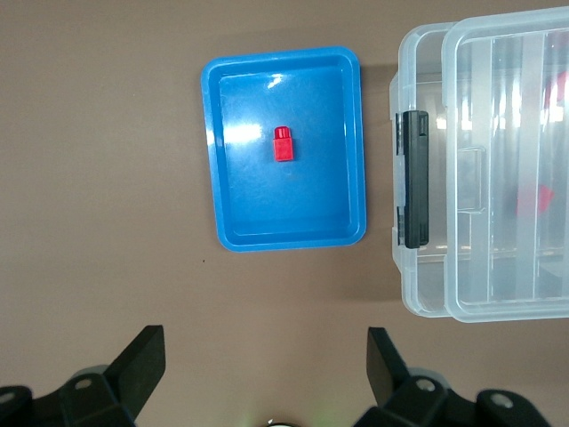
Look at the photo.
Based on the image, should the gripper go right or left to steer clear of the box at pixel (x=418, y=285)?
left
As pictured, are the gripper fingers to the right or the left of the black latch bar at pixel (x=413, y=178)?
left
To head to the black latch bar at pixel (x=413, y=178), should the box at pixel (x=418, y=285) move down or up in the image?
up
